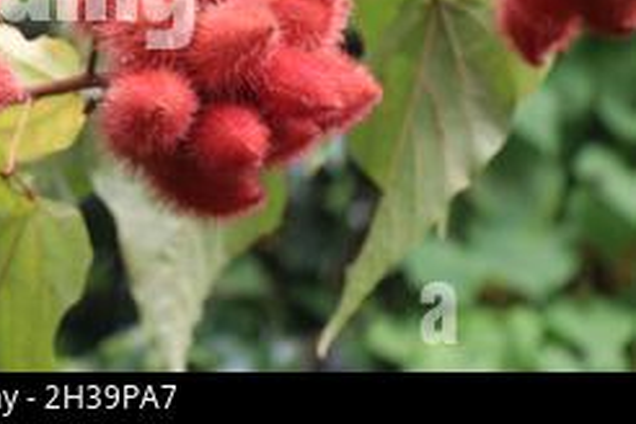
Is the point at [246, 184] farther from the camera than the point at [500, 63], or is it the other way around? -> The point at [500, 63].
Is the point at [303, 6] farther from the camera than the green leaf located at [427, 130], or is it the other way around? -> The green leaf located at [427, 130].
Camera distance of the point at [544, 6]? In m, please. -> 0.972 m.
